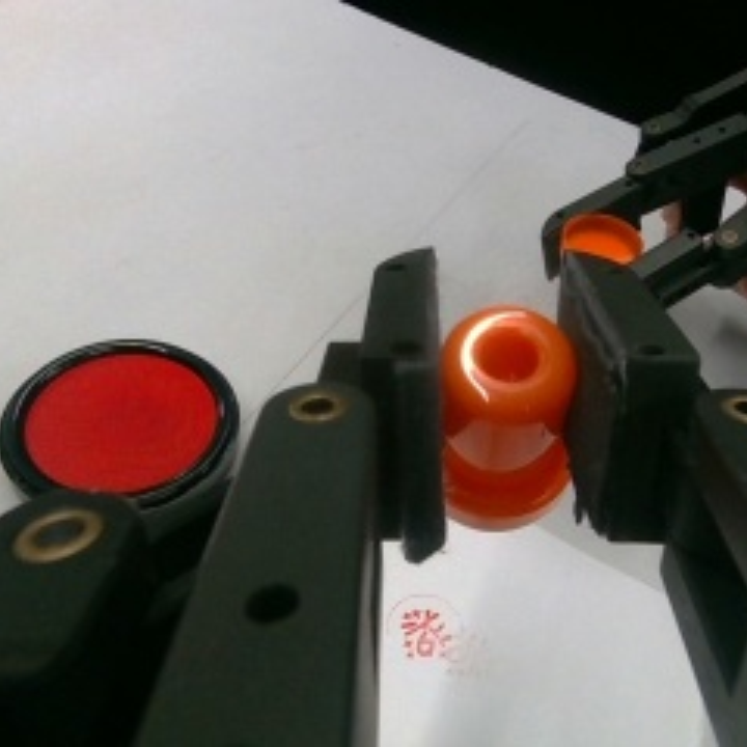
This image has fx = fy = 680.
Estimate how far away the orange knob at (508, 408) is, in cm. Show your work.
Actual size: about 3.3 cm
Endpoints: (508, 306), (508, 527)
Size in pixels = 527 - 306 = 221 px
Distance = focal length * actual size / size in pixels = 680 * 3.3 / 221 = 10.2 cm
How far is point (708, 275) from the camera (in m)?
0.215
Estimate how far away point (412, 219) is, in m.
0.344
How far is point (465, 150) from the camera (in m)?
0.407
